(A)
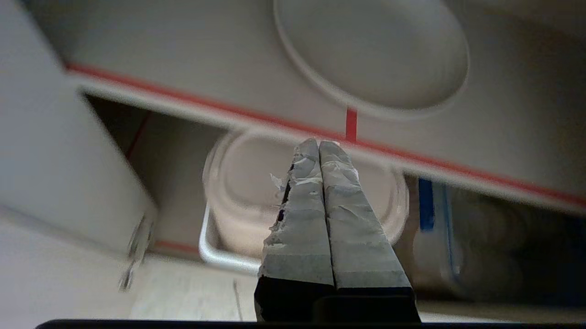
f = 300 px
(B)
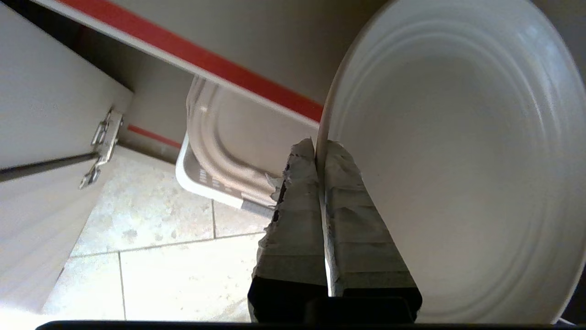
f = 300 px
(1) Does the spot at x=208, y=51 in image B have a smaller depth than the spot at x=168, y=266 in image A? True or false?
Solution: True.
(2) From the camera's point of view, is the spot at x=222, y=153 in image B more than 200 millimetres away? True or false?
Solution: True.
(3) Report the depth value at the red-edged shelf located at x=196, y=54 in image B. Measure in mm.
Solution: 126 millimetres.
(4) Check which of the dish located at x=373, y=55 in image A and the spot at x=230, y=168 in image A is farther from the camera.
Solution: The spot at x=230, y=168 in image A.
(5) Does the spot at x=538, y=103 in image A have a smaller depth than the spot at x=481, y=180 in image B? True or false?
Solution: False.
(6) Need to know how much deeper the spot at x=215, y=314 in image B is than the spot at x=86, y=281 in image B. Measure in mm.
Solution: 89 millimetres.
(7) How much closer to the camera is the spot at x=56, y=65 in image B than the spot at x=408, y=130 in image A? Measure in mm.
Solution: 53 millimetres.
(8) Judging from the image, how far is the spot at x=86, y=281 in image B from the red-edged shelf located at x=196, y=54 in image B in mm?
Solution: 610 millimetres.
